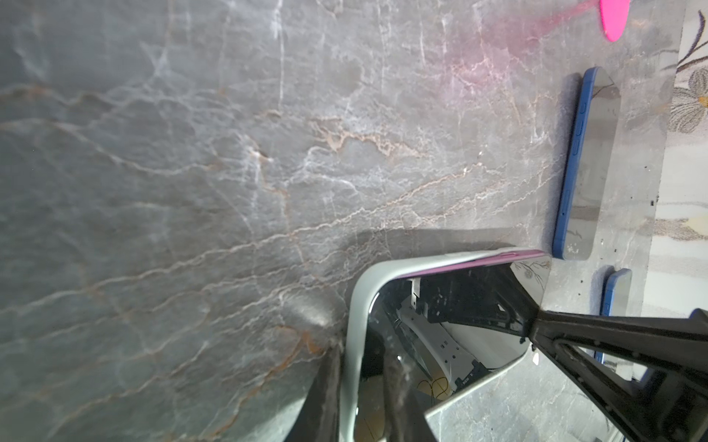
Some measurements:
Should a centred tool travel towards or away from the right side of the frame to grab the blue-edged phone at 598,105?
Towards.

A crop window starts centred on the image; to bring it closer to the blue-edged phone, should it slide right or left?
Right.

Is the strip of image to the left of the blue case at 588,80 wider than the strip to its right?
Yes.

